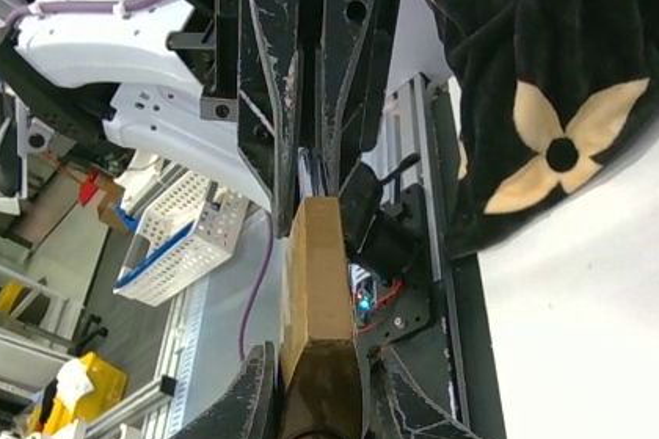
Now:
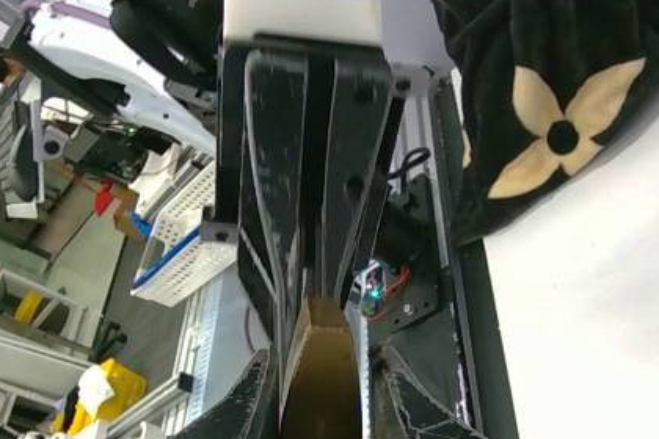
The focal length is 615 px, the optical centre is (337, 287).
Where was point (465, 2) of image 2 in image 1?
[467, 12]
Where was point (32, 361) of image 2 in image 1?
[10, 352]
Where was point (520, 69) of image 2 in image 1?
[521, 84]
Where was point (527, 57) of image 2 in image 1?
[530, 72]
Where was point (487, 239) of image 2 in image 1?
[481, 254]
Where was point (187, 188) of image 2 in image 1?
[175, 186]
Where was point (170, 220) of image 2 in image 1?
[156, 217]
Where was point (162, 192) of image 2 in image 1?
[148, 188]
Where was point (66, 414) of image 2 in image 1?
[43, 408]
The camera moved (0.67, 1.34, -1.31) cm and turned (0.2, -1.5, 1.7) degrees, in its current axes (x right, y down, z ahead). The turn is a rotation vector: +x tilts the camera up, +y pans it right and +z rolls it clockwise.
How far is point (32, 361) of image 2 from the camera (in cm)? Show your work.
Match in image 1: (10, 352)
Lens distortion: small
Corrected for the turn = (10, 352) rotated by (-0.2, 1.5, -1.7) degrees = (32, 363)
Shift in y = 363 - 361 = 2 px, too small to triangulate
Estimated depth: about 371.9 cm
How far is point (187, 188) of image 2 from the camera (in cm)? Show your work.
Match in image 1: (175, 186)
Lens distortion: small
Corrected for the turn = (175, 186) rotated by (-0.2, 1.5, -1.7) degrees = (189, 193)
Shift in y = 193 - 188 = 5 px, too small to triangulate
Estimated depth: about 117.3 cm
